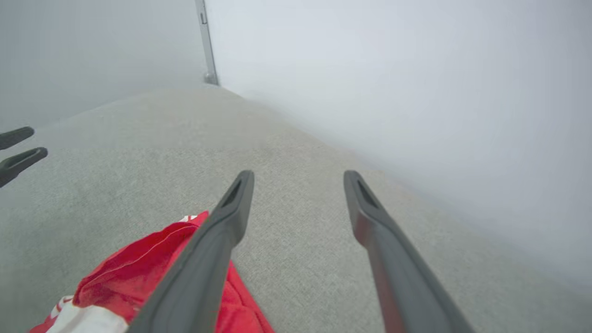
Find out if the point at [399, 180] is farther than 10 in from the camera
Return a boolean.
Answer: True
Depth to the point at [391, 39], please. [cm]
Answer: 44.3
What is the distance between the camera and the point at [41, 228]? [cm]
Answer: 27.4
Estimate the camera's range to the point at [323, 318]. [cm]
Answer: 21.6
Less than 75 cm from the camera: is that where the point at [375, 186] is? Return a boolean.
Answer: True
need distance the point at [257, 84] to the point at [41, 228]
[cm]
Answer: 68.1
